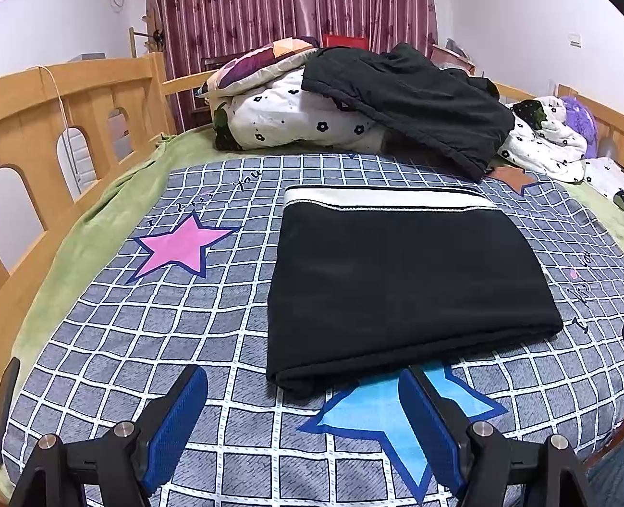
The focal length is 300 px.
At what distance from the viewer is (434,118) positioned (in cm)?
58.6

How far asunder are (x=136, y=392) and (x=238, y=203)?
36.6cm

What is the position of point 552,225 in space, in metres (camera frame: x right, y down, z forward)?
(0.497, -0.078, 0.464)

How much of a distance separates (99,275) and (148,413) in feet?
1.296

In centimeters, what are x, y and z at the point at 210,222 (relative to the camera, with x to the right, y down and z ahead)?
(-16.5, -5.4, 46.4)

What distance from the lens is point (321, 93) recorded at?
1.976 feet

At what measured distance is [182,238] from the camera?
0.434m

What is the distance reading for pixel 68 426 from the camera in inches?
6.57

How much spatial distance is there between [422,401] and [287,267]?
0.232 meters

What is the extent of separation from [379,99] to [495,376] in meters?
0.582

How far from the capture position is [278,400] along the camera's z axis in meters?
0.216

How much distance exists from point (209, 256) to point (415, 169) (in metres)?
0.479

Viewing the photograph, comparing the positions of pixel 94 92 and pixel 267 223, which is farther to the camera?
pixel 94 92

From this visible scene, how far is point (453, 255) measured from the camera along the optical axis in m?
0.305

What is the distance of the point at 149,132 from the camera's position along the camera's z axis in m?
0.908

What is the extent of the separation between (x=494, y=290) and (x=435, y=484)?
197 mm

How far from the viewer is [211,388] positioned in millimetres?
222

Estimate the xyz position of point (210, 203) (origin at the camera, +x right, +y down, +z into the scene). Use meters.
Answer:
(-0.187, -0.097, 0.525)

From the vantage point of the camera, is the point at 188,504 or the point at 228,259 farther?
the point at 228,259

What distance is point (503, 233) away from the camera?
32.9cm

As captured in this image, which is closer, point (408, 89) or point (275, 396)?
point (275, 396)

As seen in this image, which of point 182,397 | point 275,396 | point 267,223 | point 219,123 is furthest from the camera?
point 219,123

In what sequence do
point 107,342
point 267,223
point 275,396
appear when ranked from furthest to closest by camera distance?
point 267,223 → point 107,342 → point 275,396
